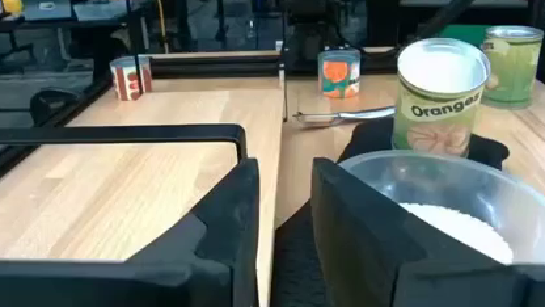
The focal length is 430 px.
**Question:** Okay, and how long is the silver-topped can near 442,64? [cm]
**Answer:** roughly 9.7 cm

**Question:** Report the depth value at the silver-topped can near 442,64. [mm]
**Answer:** roughly 337 mm

